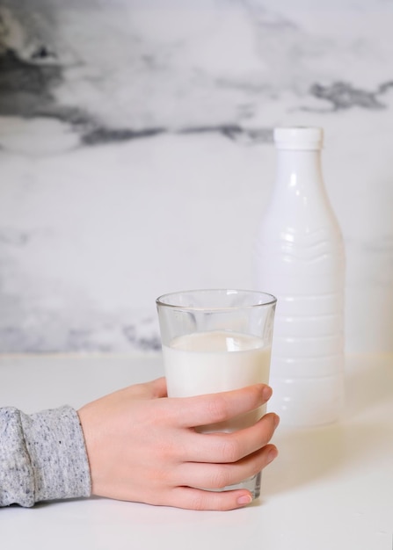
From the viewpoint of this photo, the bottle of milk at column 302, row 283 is 1049 mm away.
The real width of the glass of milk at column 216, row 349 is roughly 76 mm.
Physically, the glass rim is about 86 mm in length.
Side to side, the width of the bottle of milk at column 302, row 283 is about 71 mm.
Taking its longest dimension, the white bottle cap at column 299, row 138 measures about 40 mm.
